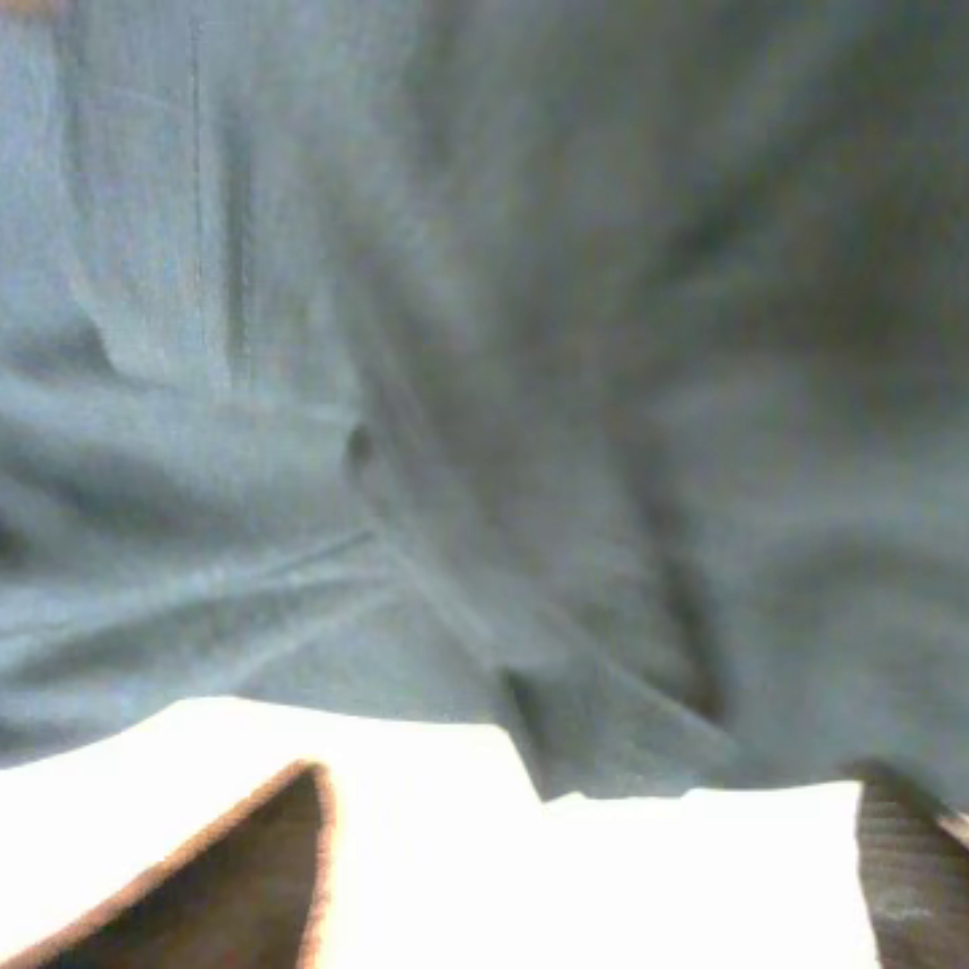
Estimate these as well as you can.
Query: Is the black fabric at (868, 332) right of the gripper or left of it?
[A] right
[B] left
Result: A
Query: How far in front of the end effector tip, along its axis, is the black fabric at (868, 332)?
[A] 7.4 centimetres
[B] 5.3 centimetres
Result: A
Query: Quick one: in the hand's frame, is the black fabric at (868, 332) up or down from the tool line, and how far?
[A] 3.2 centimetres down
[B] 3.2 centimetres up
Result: B
